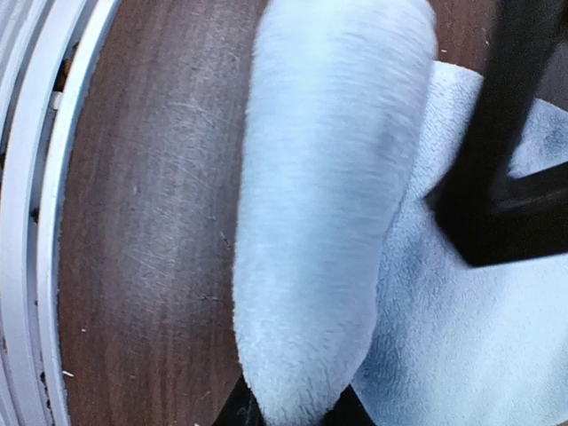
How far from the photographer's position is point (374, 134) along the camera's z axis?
0.267 feet

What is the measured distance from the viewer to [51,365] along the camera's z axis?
0.103 m

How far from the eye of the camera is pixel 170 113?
9.8 centimetres

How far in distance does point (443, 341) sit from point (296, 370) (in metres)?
0.066

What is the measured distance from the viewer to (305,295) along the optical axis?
0.074 metres

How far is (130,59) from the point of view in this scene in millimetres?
95

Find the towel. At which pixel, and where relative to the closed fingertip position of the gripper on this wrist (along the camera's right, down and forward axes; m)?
(328,223), offset (0.009, -0.051, -0.014)

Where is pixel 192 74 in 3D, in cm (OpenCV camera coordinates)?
(-3.5, -4.9, 9.7)

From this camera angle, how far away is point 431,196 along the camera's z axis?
94 mm

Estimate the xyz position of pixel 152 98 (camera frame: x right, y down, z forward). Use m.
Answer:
(-0.050, -0.041, 0.097)

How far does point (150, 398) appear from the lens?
10.7cm

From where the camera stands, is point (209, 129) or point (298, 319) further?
point (209, 129)

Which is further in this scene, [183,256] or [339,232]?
[183,256]

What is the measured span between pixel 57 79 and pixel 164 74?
56 millimetres

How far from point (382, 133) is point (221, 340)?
9.2 centimetres

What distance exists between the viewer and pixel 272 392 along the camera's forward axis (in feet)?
0.212

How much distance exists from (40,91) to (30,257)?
7.4cm

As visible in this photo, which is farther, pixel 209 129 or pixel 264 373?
pixel 209 129
